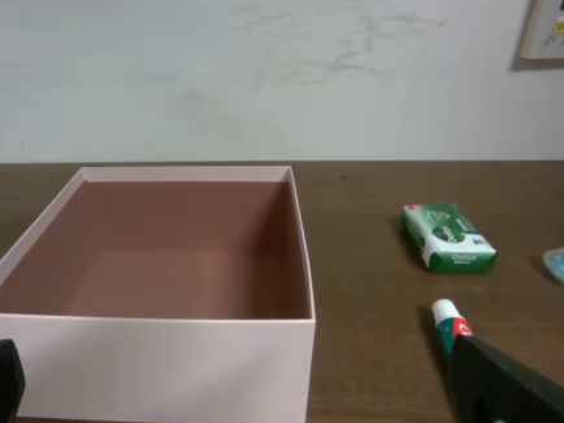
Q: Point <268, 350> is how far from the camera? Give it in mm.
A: It's about 221 millimetres away.
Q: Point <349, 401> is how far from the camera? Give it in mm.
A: It's about 286 millimetres away.
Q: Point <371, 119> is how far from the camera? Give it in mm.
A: It's about 619 millimetres away.
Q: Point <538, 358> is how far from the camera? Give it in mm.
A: It's about 330 millimetres away.
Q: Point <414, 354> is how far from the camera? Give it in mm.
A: It's about 325 millimetres away.
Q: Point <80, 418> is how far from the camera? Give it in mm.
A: It's about 253 millimetres away.
